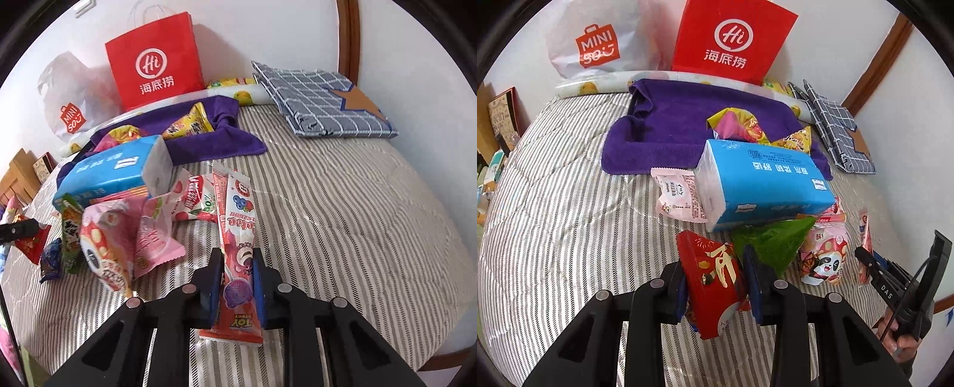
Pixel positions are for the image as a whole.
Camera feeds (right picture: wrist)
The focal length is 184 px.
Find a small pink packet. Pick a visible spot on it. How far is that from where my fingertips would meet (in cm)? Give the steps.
Where the fingertips would meet: pixel (718, 250), depth ≈ 13.1 cm
Small pink packet: pixel (680, 194), depth ≈ 18.3 cm
Forward = object depth - fingertip depth = 18.3 - 13.1 = 5.2 cm
Right of the fingertips ≈ -3.9 cm
Down from the fingertips ≈ -4.3 cm
Total distance = sqrt(forward^2 + right^2 + down^2) = sqrt(5.2^2 + (-3.9)^2 + (-4.3)^2) = 7.8 cm
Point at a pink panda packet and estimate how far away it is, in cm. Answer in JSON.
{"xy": [825, 256], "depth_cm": 16.4}
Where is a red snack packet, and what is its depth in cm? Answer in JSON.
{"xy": [712, 297], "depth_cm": 7.8}
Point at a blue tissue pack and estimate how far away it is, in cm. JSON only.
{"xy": [763, 184], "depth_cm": 16.8}
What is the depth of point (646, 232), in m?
0.171
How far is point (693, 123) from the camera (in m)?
0.282
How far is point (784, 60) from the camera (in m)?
0.415
